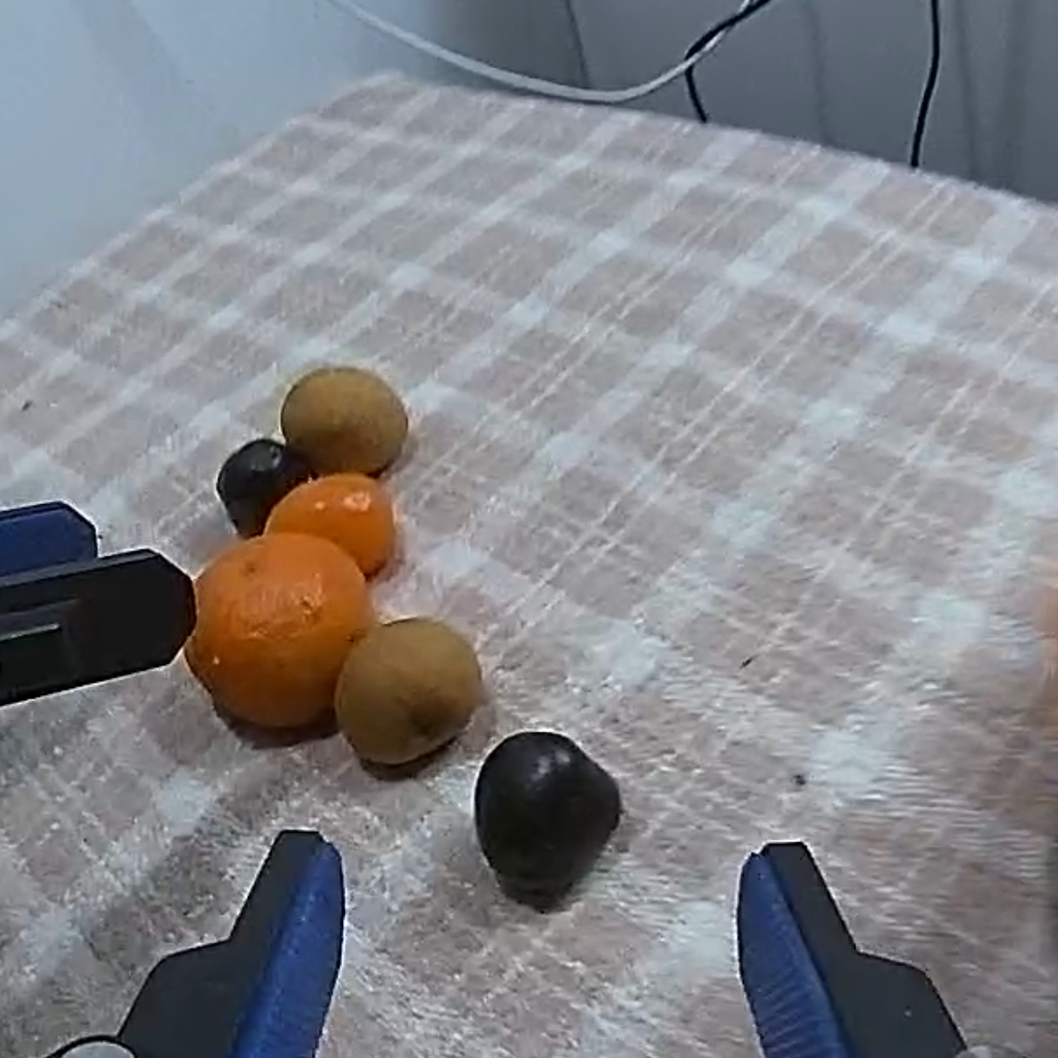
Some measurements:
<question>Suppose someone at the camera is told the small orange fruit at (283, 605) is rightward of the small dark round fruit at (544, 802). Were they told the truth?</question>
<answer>no</answer>
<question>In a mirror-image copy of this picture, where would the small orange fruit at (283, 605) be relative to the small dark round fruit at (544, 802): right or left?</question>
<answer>right</answer>
